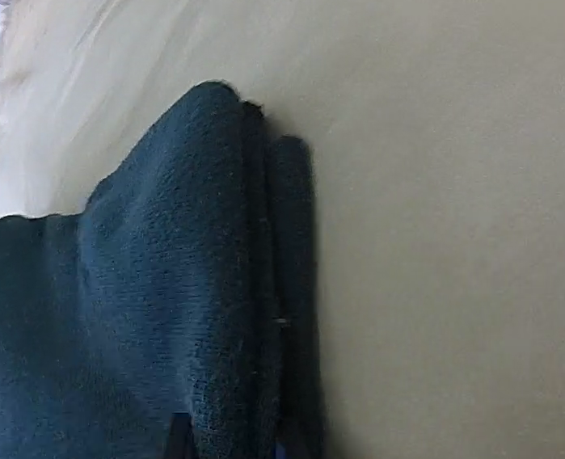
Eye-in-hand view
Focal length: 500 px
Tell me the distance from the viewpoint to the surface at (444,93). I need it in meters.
I'd estimate 0.097 meters.
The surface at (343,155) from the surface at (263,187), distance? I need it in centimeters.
About 2.6 centimeters.
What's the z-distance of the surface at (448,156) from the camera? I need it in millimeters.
Close to 93 millimeters.
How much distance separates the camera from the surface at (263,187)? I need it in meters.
0.130 meters from the camera.
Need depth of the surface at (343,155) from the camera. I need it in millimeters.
The camera is 114 millimeters from the surface at (343,155).
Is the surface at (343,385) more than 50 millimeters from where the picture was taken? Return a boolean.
true
